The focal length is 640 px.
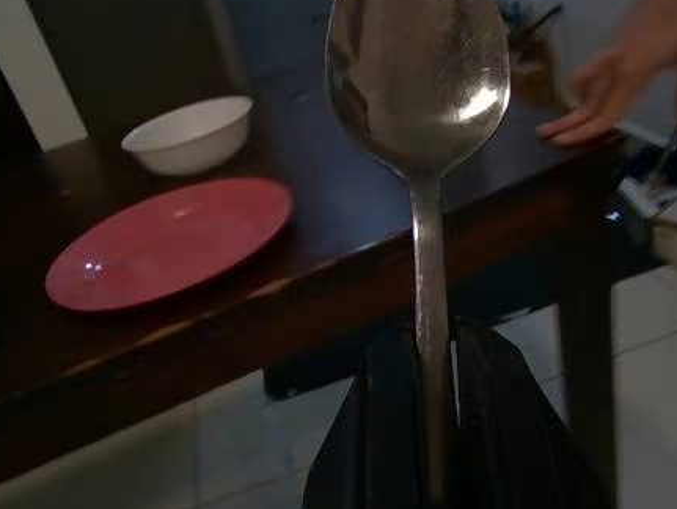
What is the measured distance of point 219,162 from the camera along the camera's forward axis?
72.2cm

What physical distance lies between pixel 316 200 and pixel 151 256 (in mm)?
148

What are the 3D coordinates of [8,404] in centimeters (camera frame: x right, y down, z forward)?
(-20.7, 9.4, 40.6)

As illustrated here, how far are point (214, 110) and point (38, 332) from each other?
41.8cm

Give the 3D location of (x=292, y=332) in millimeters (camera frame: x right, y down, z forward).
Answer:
(-33, 57, 469)

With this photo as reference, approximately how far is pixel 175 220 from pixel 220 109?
0.849ft

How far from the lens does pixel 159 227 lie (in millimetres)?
591

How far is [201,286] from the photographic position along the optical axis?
1.502 feet

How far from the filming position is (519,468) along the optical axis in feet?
0.23

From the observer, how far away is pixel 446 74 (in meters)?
0.13

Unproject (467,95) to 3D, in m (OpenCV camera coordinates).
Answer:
(0.025, -0.031, 0.124)

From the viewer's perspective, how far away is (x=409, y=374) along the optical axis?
0.280ft

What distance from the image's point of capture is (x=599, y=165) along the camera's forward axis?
51.1 centimetres

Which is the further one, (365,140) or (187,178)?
(187,178)

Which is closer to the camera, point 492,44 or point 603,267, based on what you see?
point 492,44

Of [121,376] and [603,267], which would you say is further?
[603,267]

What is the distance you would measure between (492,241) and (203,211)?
0.27 metres

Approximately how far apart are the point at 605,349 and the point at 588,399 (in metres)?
0.07

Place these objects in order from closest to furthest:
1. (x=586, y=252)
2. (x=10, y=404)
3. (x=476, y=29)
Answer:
1. (x=476, y=29)
2. (x=10, y=404)
3. (x=586, y=252)

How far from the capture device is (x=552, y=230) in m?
0.53

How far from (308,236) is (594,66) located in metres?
0.27

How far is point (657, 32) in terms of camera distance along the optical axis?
1.517 feet

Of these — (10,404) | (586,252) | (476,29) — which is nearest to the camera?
(476,29)
